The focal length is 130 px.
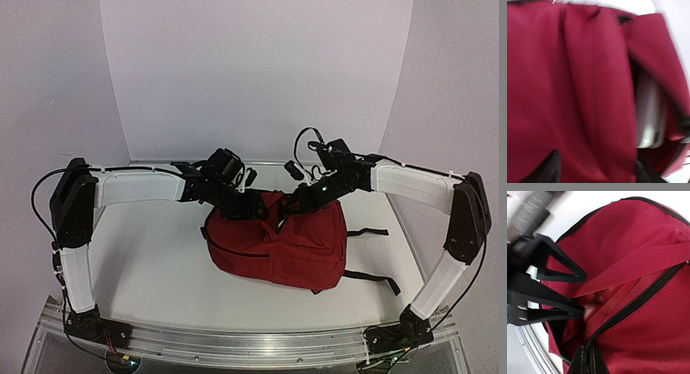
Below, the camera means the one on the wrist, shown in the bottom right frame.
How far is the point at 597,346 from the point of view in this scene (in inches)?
3.37

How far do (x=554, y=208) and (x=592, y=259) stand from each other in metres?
0.38

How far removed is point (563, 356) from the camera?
0.12 metres

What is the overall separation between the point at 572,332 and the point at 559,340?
1.7 centimetres

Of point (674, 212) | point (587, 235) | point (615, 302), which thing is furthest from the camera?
point (587, 235)

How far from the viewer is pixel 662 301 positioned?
0.14 metres

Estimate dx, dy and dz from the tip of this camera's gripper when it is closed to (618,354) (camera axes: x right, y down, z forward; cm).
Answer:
(2.5, 2.4, 2.9)

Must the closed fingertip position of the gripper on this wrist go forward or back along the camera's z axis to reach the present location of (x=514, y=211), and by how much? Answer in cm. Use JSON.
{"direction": "back", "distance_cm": 1.9}

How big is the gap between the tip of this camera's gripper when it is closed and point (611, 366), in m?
0.04

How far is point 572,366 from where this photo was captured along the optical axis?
0.07 m

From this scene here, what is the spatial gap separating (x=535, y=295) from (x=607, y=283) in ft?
0.23

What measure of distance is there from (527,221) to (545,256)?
0.259ft

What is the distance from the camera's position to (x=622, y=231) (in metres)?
0.20

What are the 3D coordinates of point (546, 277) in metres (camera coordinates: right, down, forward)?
(-0.073, -0.007, 0.177)

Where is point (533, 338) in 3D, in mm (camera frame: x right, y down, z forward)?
(-216, 187, 373)

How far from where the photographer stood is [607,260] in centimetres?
19.7

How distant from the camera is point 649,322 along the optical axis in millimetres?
134

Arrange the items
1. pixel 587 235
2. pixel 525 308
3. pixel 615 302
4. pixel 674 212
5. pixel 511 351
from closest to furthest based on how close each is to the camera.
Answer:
pixel 525 308 → pixel 615 302 → pixel 674 212 → pixel 587 235 → pixel 511 351

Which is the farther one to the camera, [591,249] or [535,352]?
[535,352]

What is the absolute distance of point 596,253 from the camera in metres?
0.21

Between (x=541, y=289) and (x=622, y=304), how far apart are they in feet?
0.27

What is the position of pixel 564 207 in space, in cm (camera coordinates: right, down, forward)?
(-12.1, -27.6, 41.5)

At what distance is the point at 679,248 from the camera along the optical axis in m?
0.13

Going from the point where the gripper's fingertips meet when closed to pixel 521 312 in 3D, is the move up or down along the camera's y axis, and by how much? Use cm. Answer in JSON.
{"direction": "up", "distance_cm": 2.2}

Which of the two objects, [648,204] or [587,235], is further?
[587,235]

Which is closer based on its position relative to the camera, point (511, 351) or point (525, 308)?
point (525, 308)

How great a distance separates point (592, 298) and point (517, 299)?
8.6cm
